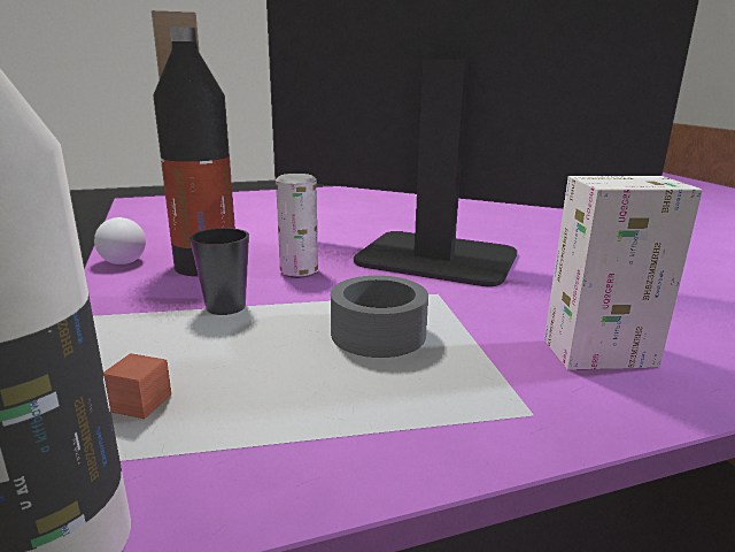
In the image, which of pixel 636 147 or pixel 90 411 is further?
pixel 636 147

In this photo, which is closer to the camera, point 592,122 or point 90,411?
point 90,411

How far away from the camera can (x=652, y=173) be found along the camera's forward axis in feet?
2.183

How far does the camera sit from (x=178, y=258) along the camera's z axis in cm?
73.4

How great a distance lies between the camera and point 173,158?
2.229 feet

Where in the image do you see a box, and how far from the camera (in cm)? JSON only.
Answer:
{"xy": [619, 269], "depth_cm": 48.4}

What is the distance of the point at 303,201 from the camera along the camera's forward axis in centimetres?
69.5

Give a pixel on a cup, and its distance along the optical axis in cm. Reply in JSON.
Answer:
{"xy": [222, 268], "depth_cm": 59.5}

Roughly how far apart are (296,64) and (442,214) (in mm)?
311

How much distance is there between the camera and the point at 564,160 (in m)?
0.700

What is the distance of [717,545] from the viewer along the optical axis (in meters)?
1.184

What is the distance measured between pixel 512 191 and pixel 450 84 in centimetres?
16.5

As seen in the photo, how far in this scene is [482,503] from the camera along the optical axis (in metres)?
0.366

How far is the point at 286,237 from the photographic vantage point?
712mm

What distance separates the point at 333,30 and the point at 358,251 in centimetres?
32.0

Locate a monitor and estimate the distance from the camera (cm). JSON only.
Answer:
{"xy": [471, 107], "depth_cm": 72.3}

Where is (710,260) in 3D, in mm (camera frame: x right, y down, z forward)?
(526, -24, 827)

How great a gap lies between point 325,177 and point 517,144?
293 mm

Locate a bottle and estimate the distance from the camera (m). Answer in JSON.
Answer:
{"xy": [192, 147], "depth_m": 0.673}

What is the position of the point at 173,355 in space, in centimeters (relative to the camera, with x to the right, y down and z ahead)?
(-19.1, 7.9, 53.3)
